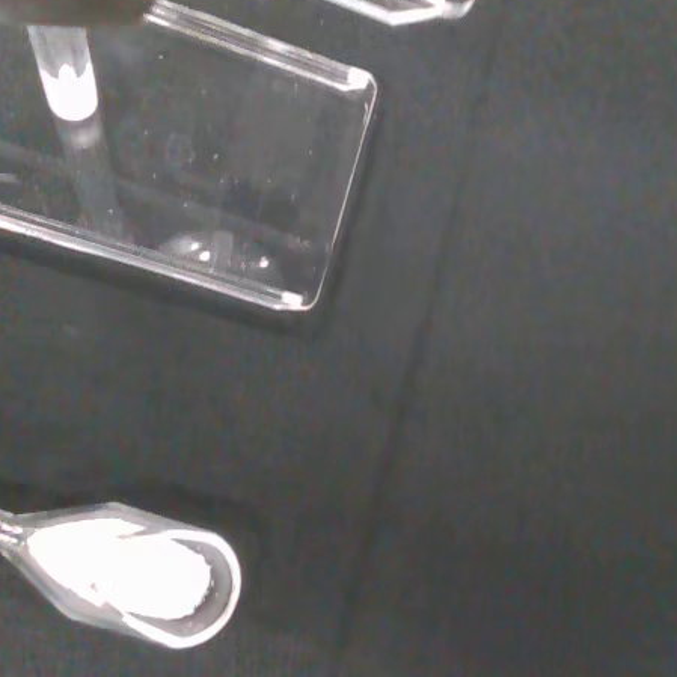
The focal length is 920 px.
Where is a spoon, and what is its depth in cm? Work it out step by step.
Pixel: (124, 576)
Endpoints: (62, 615), (93, 506)
Apparent span = √((93 - 62)² + (615 - 506)²) = 113 px
Real span ≈ 3.3 cm
Depth = focal length · real span / apparent span = 920 · 3.3 / 113 = 26.9 cm
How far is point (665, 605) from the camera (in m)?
0.338
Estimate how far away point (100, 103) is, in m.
0.326
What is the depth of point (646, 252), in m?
0.369
